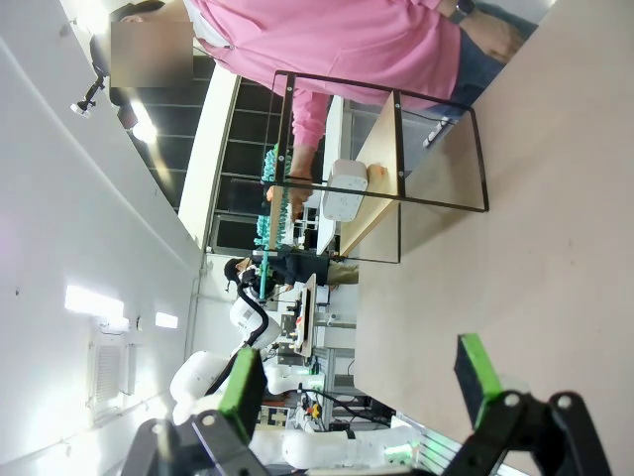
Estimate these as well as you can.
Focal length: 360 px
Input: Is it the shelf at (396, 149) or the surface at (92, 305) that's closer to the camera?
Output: The shelf at (396, 149)
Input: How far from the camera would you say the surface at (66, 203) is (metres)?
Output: Roughly 2.001 m
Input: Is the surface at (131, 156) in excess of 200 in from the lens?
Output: No
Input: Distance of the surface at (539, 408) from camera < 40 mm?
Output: No
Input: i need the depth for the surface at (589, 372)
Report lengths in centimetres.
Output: Roughly 27.0 cm
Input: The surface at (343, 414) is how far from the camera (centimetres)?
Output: Roughly 230.3 cm
